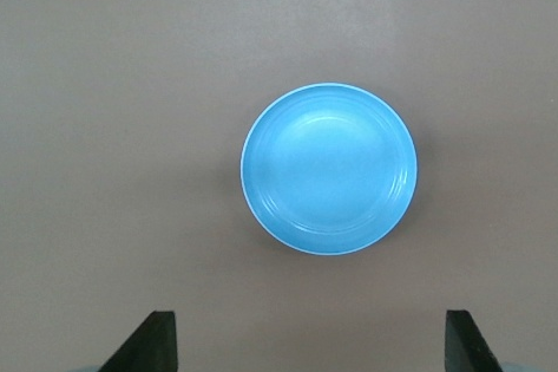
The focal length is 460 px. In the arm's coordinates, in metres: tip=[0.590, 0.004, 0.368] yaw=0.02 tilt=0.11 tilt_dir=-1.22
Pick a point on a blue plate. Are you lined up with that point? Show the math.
Blue plate: pixel (328, 161)
Where the gripper would land: (320, 142)
Offset right in the picture ≈ 0.008 m
Offset up in the picture ≈ -0.022 m
Picture right, in the arm's axes = (cos(yaw), sin(yaw)) = (cos(0.02), sin(0.02)) = (1.000, 0.020)
Picture up, in the arm's axes = (-sin(yaw), cos(yaw)) = (-0.020, 1.000)
Move = offset right * picture right + offset up * picture up = 0.008 * (1.000, 0.020) + (-0.022) * (-0.020, 1.000) = (0.008, -0.022) m
Goal = tip + move = (0.590, 0.004) + (0.008, -0.022) = (0.598, -0.018) m
Distance to move = sqrt(0.008^2 + (-0.022)^2) = 0.023 m
Lined up (within 0.02 m)? 0.023 >= 0.02, so no
